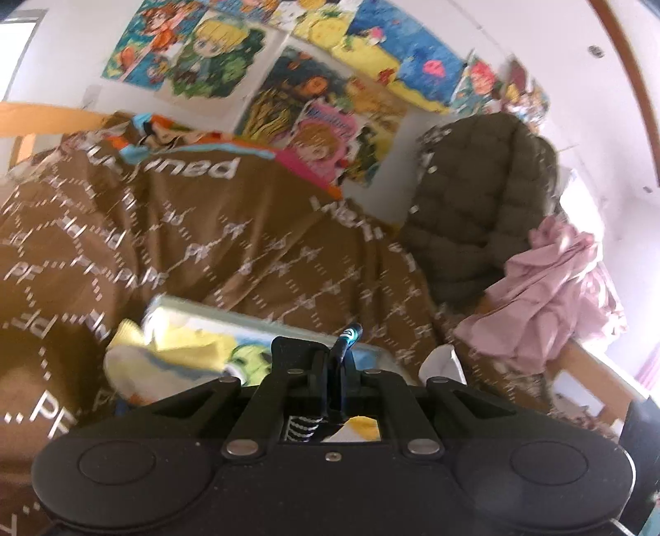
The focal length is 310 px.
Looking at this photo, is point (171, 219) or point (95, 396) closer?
point (95, 396)

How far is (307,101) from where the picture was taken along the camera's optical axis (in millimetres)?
911

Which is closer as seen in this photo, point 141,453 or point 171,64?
point 141,453

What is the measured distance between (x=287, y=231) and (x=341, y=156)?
617mm

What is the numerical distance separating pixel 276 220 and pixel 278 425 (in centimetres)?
49.5

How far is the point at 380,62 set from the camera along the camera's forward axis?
91.2 cm

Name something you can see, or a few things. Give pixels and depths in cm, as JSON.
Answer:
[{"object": "brown blanket", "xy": [247, 247], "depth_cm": 46.6}, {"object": "picture board", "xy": [256, 325], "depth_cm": 38.2}]

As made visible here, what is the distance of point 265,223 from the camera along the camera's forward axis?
1.697 ft

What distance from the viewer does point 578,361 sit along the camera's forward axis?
50.0 cm

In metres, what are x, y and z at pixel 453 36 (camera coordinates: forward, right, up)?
(0.929, 0.511, 1.062)

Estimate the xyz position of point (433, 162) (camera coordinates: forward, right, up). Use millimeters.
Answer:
(871, 309, 377)

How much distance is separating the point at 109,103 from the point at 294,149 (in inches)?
27.20

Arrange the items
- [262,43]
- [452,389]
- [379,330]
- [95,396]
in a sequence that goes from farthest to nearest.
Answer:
[262,43], [379,330], [95,396], [452,389]

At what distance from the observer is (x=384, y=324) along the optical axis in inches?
22.21

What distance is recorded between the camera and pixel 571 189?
1274 mm

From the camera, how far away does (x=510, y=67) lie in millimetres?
1052

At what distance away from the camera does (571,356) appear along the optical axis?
0.519 meters

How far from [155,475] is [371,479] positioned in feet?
0.141
